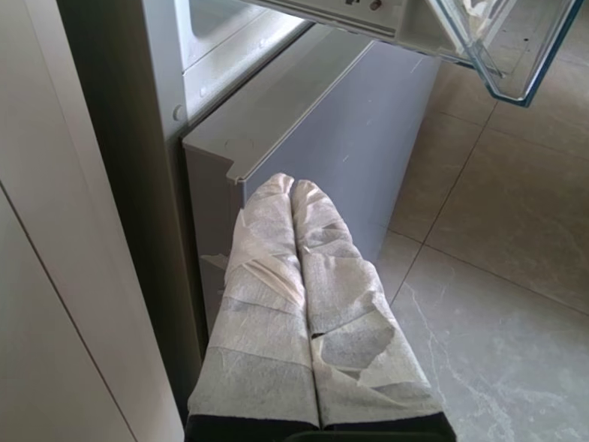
Question: How far back from the lens is the surface at x=575, y=240? Roughly is fine. Tell me briefly.
Answer: The depth is 144 centimetres.

Question: what depth is the surface at x=337, y=13 at
Roughly is fine. Tell me briefly.
Answer: 30 centimetres.

Question: Farther one, the surface at x=586, y=272 or the surface at x=208, y=201? Tell me briefly.
Answer: Probably the surface at x=586, y=272.

Question: I'm trying to figure out if the surface at x=485, y=31 or the surface at x=176, y=294 is closer to the camera. Which? Tell me briefly.
Answer: The surface at x=485, y=31.

Question: What's the distance from my viewpoint to the surface at x=164, y=242? Roughly is fine. Tell me briefly.
Answer: It's roughly 42 centimetres from the lens.

